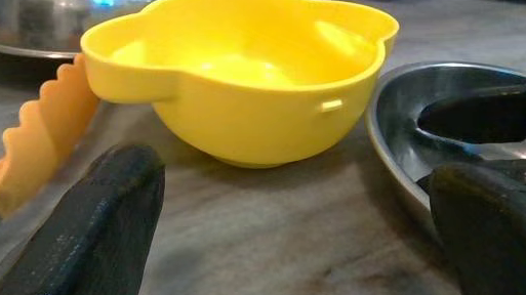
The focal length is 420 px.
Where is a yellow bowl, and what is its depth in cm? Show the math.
Location: (252, 100)
Edge pixels: (84, 50), (369, 96)
Apparent span = √((369 - 84)² + (96 - 50)²) = 289 px
Physical span ≈ 10.7 cm
Distance = focal length × physical span / apparent span = 420 × 10.7 / 289 = 15.6 cm
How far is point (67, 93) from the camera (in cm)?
16.3
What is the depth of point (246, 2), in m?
0.222
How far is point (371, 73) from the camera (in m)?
0.159
